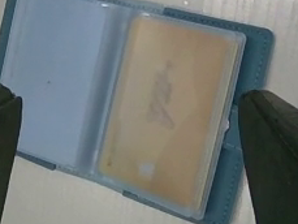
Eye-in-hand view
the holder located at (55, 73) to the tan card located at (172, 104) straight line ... 7.3 cm.
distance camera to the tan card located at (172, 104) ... 26.4 cm.
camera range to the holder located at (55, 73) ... 29.4 cm.
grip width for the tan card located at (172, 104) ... 6.2 cm.
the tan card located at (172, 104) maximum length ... 9.3 cm.
